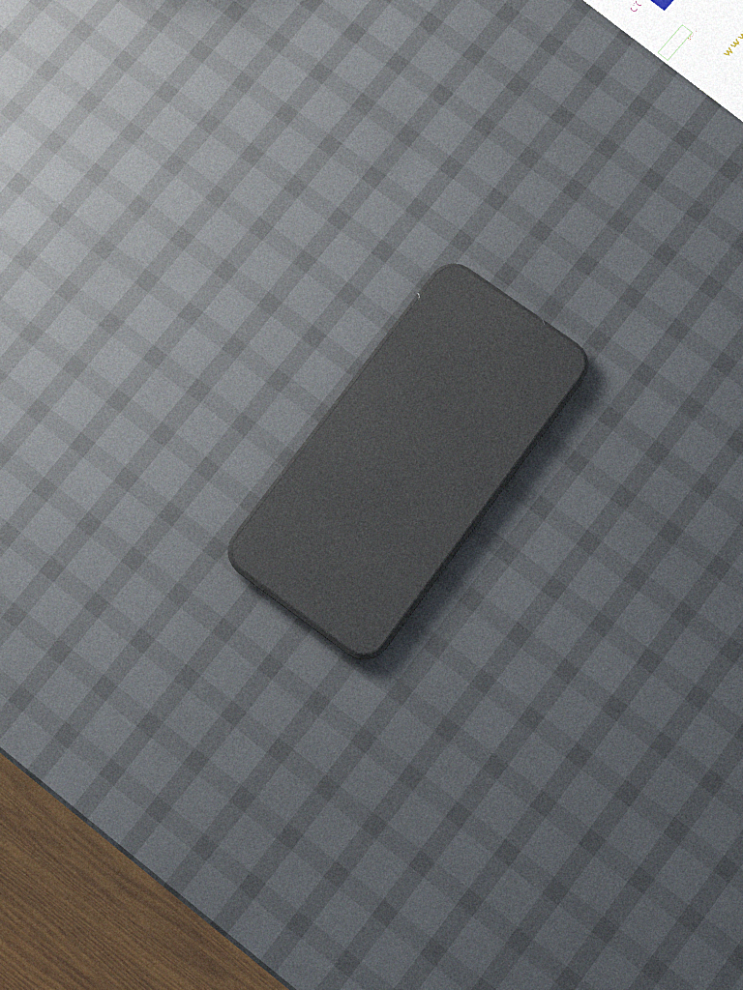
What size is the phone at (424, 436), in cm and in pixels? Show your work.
Physical size ≈ 14.5 cm
Endpoints: (294, 613), (522, 305)
Size in pixels = √((522 − 294)² + (613 − 305)²) = 383 px
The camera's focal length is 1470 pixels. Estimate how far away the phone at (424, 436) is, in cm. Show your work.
Distance = focal length × physical size / size in pixels = 1470 × 14.5 / 383 = 55.7 cm
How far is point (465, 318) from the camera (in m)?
0.557
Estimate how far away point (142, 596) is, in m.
0.548
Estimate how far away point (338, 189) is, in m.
0.576
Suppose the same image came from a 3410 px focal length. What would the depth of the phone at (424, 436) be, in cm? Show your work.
Distance = focal length × physical size / size in pixels = 3410 × 14.5 / 383 = 129.1 cm
